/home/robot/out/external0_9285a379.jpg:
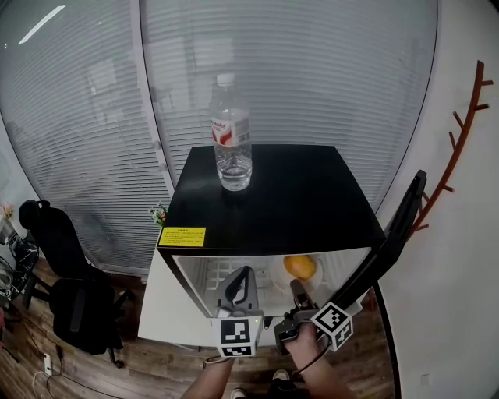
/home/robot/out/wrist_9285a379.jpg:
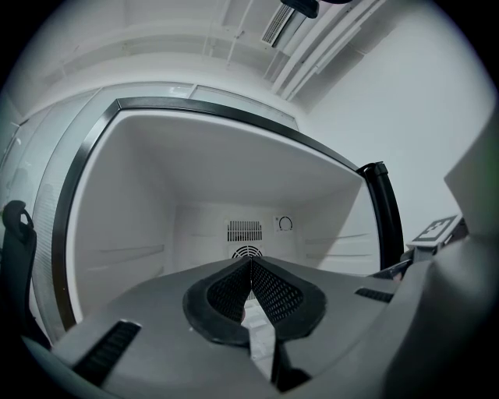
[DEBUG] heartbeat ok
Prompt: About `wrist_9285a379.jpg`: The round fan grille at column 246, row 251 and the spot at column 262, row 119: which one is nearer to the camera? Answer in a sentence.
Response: Checking the round fan grille at column 246, row 251 against the spot at column 262, row 119, the one with less depth is the spot at column 262, row 119.

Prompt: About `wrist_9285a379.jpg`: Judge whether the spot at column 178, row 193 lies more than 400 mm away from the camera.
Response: no

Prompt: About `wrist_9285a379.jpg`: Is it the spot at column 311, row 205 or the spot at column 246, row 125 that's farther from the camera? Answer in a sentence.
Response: From the camera's viewpoint, the farther of the spot at column 311, row 205 and the spot at column 246, row 125 is the spot at column 311, row 205.

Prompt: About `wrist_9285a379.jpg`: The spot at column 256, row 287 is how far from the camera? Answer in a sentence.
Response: The distance between the camera and the spot at column 256, row 287 comes out to 93 mm.

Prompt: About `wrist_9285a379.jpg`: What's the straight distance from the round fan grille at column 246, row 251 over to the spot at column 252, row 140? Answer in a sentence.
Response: The distance separating the round fan grille at column 246, row 251 and the spot at column 252, row 140 is roughly 233 mm.

